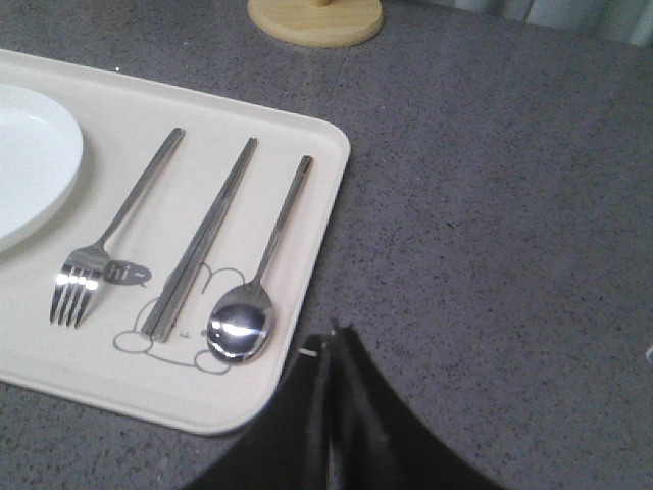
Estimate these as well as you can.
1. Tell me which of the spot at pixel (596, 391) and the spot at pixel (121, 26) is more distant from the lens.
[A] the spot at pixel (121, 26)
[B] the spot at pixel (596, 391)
A
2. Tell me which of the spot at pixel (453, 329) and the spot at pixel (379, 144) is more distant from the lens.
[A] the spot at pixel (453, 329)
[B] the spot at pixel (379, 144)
B
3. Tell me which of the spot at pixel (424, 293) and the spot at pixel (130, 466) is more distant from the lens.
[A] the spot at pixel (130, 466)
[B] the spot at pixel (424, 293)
B
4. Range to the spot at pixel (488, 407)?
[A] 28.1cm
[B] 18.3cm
A
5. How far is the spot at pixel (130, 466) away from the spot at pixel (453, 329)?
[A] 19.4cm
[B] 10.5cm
A
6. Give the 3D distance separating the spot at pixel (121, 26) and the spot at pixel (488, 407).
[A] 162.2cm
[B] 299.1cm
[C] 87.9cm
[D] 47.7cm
D
